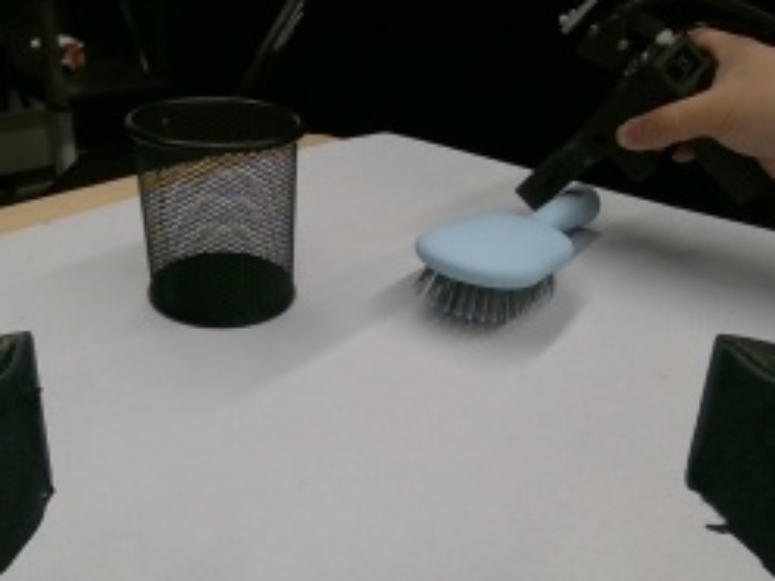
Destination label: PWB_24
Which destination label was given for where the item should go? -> The destination label given is PWB_24.
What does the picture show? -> It shows a white tabletop with an empty-looking black mesh holder and a blue brush, while a hand holds a black tool over the brush's handle.
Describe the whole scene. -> A black mesh container and a light blue hairbrush sit on a white surface, with the brush resting bristles down. At the upper right, a hand holds a black device whose tip is near the brush's handle. Two dark gripper fingers show at the lower edges, and the background is mostly dark.
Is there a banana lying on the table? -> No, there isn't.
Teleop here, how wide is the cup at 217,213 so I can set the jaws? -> 7.6 cm
